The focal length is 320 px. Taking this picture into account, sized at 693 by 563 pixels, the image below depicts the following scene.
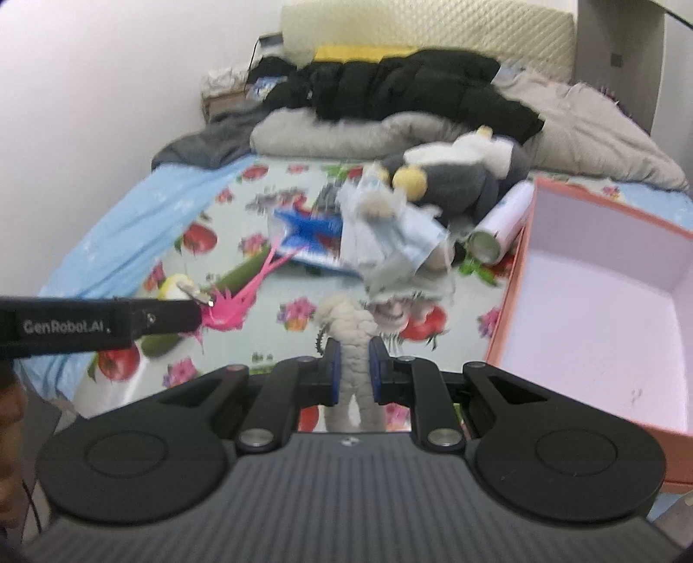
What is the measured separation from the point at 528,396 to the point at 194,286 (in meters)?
0.18

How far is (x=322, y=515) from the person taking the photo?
38mm

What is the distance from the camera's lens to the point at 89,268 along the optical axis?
20.42 inches

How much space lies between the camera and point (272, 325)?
394 millimetres

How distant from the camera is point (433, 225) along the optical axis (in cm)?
40.1

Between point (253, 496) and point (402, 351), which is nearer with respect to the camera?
point (253, 496)

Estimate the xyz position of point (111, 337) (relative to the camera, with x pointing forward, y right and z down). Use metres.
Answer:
(0.096, -0.094, 0.027)

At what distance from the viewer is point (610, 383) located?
0.27 m

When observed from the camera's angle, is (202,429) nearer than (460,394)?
Yes

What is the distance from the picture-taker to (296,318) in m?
0.40

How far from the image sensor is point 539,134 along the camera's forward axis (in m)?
0.60

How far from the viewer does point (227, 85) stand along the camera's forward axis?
1609 mm

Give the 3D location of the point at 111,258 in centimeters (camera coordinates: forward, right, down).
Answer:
(53.1, -50.2, -2.0)

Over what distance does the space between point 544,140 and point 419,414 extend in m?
0.76

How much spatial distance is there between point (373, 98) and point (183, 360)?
0.70 meters

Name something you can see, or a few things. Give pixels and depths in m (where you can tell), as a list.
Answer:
- pink box [584,312]: 0.348 m
- cream rope toy [353,342]

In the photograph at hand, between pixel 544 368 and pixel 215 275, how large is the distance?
0.47 meters
